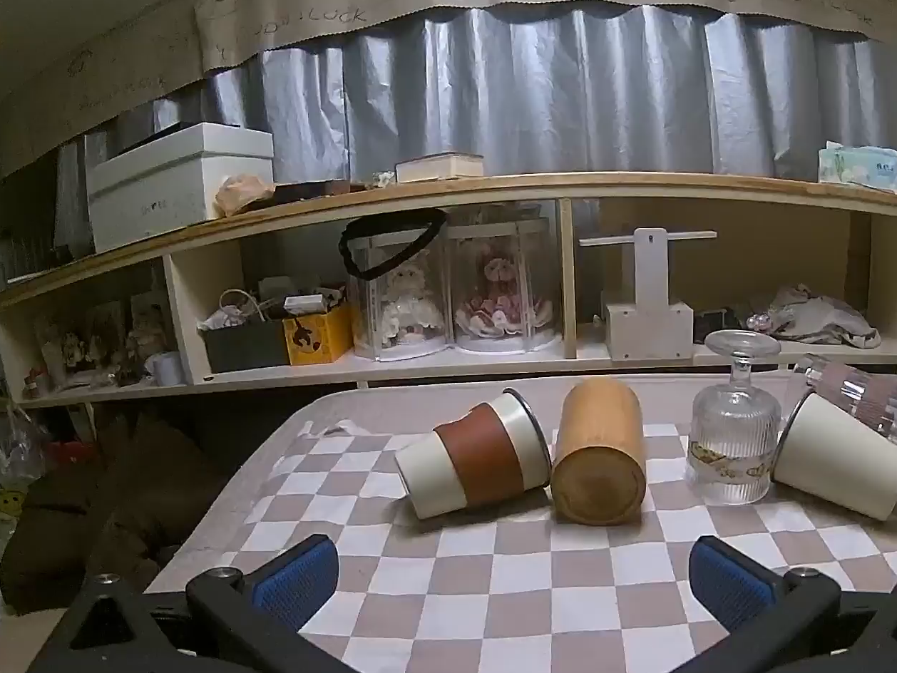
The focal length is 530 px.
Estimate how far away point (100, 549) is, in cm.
47.1
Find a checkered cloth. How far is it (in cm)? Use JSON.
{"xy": [520, 594], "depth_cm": 31.8}
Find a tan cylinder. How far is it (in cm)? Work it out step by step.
Position in the image: (600, 456)
Edges: (556, 451), (644, 451)
Size in pixels = 644 - 556 = 88 px
Actual size ≈ 6.2 cm
Depth = focal length × actual size / size in pixels = 530 × 6.2 / 88 = 37.3 cm
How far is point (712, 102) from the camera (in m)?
0.899
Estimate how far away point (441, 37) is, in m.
0.863
